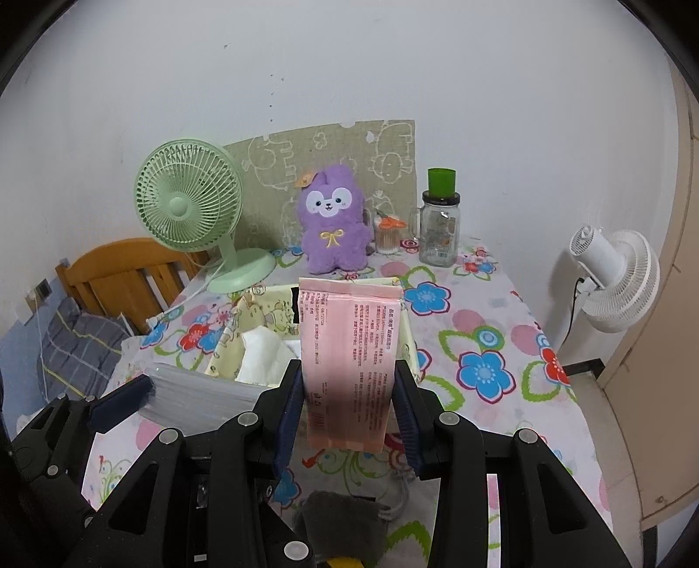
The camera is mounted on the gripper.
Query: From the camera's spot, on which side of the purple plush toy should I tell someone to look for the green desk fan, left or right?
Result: Left.
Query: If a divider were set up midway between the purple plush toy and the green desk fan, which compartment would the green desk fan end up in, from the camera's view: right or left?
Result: Left.
